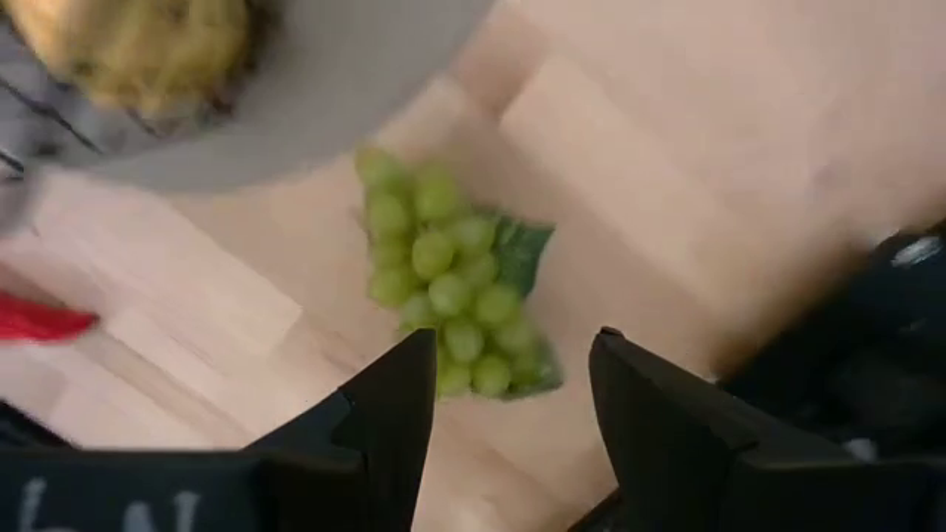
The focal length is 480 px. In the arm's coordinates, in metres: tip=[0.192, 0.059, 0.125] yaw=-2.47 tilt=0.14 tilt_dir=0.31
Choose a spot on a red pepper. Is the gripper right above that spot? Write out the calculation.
Red pepper: pixel (34, 322)
Going straight down, the gripper lands at: (527, 216)
Gap right in the picture ≈ -0.276 m
Gap up in the picture ≈ -0.064 m
Picture right, in the arm's axes = (cos(yaw), sin(yaw)) = (cos(-2.47), sin(-2.47)) = (-0.783, -0.622)
Picture up, in the arm's axes = (-sin(yaw), cos(yaw)) = (0.622, -0.783)
Move = gap right * picture right + gap up * picture up = -0.276 * (-0.783, -0.622) + (-0.064) * (0.622, -0.783) = (0.176, 0.222) m
Goal = tip + move = (0.192, 0.059) + (0.176, 0.222) = (0.368, 0.281) m
Distance to move = sqrt(0.176^2 + 0.222^2) = 0.283 m
Lined up (within 0.02 m)? 0.283 >= 0.02, so no
